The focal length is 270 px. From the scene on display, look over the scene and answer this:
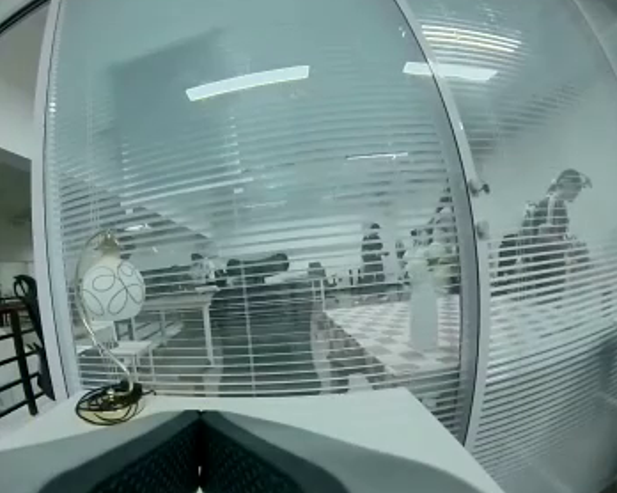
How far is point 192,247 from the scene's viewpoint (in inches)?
21.22

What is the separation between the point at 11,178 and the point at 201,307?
8.294 feet

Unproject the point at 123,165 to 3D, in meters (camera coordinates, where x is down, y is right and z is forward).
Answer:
(-0.210, -0.422, 0.528)

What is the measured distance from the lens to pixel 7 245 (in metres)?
1.734

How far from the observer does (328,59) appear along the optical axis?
601 mm

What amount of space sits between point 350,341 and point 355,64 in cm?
61.8

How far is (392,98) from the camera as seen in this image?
1.997ft

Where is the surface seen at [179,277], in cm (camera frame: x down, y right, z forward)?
(6.5, -27.4, 53.1)

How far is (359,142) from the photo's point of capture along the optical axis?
59.4 cm

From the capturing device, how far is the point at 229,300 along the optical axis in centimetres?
54.2

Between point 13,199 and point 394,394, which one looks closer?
point 394,394

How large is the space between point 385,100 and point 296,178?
10.89 inches

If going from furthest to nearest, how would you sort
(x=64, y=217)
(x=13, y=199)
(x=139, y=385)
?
(x=13, y=199) > (x=64, y=217) > (x=139, y=385)

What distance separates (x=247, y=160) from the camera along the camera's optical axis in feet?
1.856

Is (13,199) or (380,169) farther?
(13,199)

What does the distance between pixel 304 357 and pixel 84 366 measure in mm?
564

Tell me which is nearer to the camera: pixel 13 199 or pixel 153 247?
pixel 153 247

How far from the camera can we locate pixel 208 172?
55.4cm

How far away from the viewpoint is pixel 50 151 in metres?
0.496

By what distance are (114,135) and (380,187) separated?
24.91 inches

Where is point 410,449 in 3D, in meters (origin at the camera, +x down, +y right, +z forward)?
(0.268, 0.162, 0.327)

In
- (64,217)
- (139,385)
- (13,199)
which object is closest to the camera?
(139,385)

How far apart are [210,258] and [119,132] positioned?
400 mm
